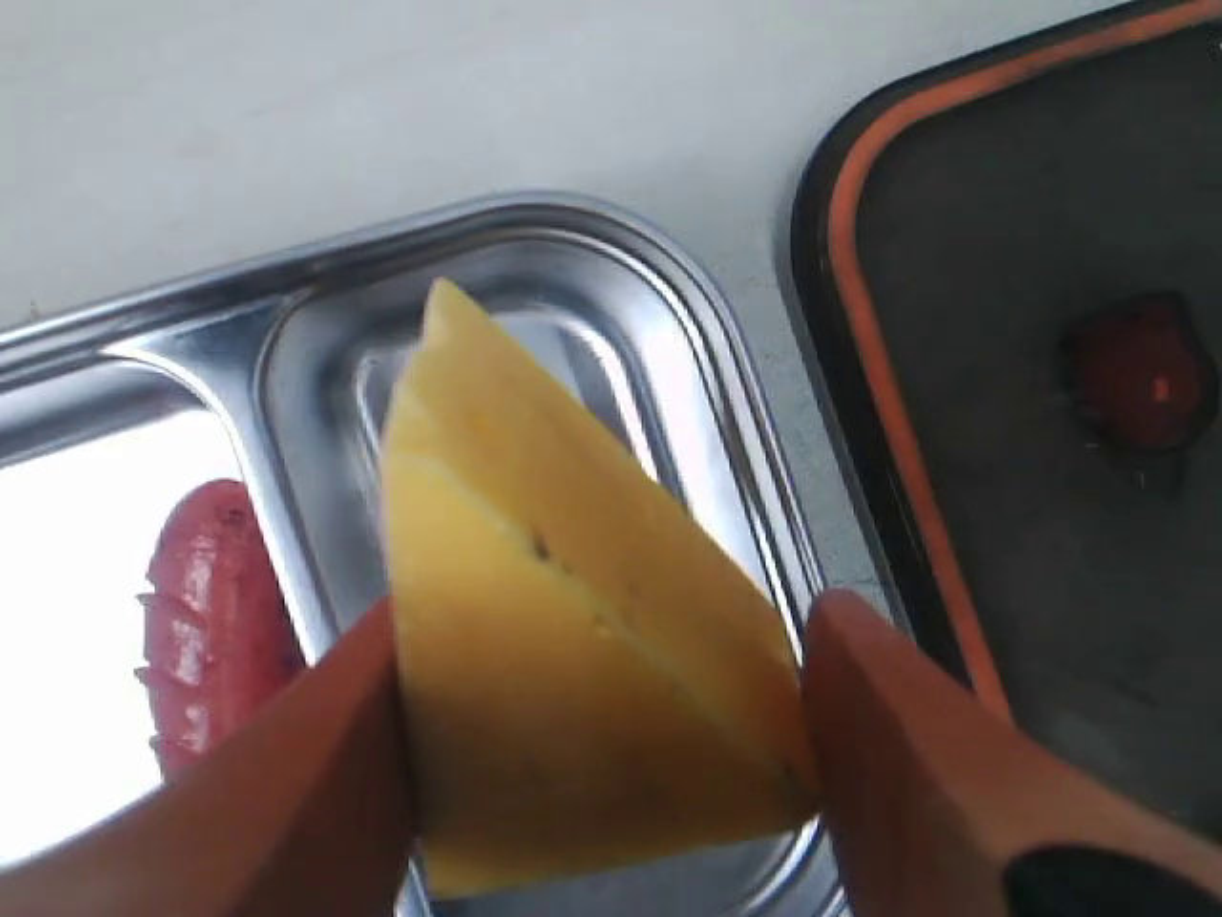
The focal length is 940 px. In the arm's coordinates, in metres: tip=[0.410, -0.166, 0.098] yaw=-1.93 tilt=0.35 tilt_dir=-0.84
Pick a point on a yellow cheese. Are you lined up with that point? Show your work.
Yellow cheese: at (600, 677)
Spot straight below the gripper: (620, 666)
Offset right in the image ≈ -0.007 m
Offset up in the image ≈ 0.006 m
Image right, in the arm's axes = (cos(yaw), sin(yaw)) = (cos(-1.93), sin(-1.93)) = (-0.352, -0.936)
Image up, in the arm's axes = (-sin(yaw), cos(yaw)) = (0.936, -0.352)
Move = offset right × image right + offset up × image up = -0.007 × (-0.352, -0.936) + 0.006 × (0.936, -0.352) = (0.008, 0.004) m
Target = tip + move = (0.410, -0.166) + (0.008, 0.004) = (0.418, -0.162) m
Length of the move = √(0.008² + 0.004²) = 0.009 m
Lined up (within 0.02 m)? 0.009 < 0.02, so yes
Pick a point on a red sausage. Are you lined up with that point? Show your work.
Red sausage: at (222, 650)
Spot straight below the gripper: (620, 666)
Offset right in the image ≈ -0.065 m
Offset up in the image ≈ -0.019 m
Image right, in the arm's axes = (cos(yaw), sin(yaw)) = (cos(-1.93), sin(-1.93)) = (-0.352, -0.936)
Image up, in the arm's axes = (-sin(yaw), cos(yaw)) = (0.936, -0.352)
Move = offset right × image right + offset up × image up = -0.065 × (-0.352, -0.936) + (-0.019) × (0.936, -0.352) = (0.005, 0.068) m
Target = tip + move = (0.410, -0.166) + (0.005, 0.068) = (0.415, -0.098) m
Length of the move = √(0.005² + 0.068²) = 0.068 m
Lined up (within 0.02 m)? 0.068 ≥ 0.02, so no
